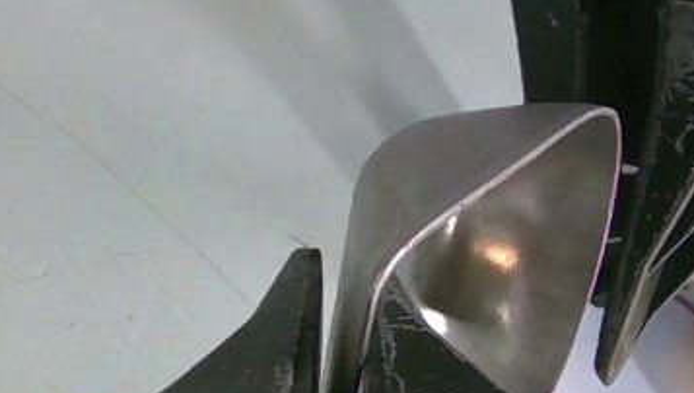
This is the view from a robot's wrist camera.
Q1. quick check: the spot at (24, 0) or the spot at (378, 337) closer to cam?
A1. The spot at (378, 337)

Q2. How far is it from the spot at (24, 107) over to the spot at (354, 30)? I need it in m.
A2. Roughly 0.257 m

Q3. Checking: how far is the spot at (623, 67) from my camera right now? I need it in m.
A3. Roughly 0.245 m

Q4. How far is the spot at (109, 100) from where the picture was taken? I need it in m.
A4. Roughly 0.435 m

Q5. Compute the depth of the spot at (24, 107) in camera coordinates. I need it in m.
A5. Roughly 0.400 m

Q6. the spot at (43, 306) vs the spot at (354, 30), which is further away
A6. The spot at (354, 30)

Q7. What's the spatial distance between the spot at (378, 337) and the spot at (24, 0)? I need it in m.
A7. Roughly 0.365 m

